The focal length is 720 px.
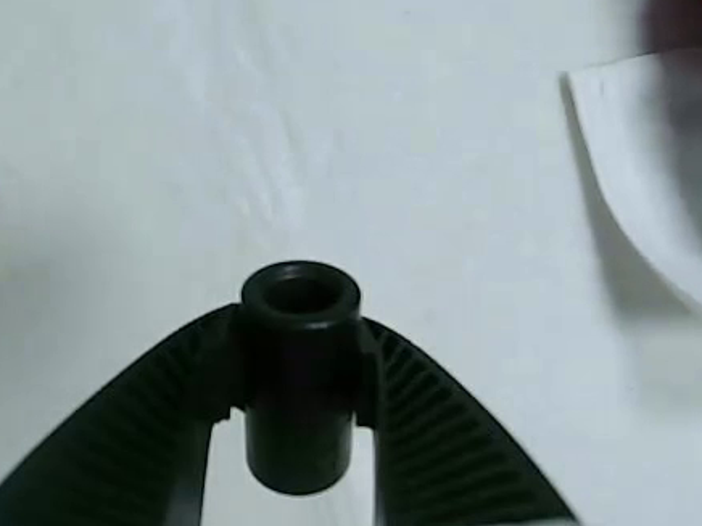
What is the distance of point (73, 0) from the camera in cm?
23.6

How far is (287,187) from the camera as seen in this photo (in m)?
0.239

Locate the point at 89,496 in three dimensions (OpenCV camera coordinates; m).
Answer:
(-0.031, 0.027, 0.086)

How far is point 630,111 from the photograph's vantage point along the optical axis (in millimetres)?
249

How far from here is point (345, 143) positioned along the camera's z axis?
0.794ft

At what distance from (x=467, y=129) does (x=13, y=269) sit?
156mm

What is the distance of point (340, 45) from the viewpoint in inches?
9.60

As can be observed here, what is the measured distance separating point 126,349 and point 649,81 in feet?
0.644

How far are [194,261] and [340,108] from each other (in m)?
0.071

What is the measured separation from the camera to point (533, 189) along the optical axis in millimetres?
248

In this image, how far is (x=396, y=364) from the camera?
0.400ft

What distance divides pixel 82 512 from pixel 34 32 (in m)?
0.197

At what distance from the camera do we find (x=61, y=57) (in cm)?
23.4

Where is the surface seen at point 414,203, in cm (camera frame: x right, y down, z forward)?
(2.1, -2.0, 24.3)

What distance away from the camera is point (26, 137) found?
231 millimetres

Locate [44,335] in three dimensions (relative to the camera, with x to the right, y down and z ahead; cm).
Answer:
(-9.7, 2.3, 22.8)

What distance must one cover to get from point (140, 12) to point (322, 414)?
169 mm

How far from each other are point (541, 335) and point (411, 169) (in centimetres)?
7.0
